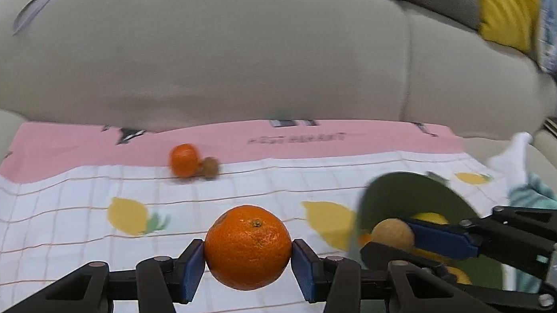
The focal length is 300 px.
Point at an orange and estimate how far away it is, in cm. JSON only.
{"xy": [248, 243], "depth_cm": 12.9}
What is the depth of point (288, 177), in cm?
40.3
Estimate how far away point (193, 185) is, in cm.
37.9
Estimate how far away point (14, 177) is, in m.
0.35
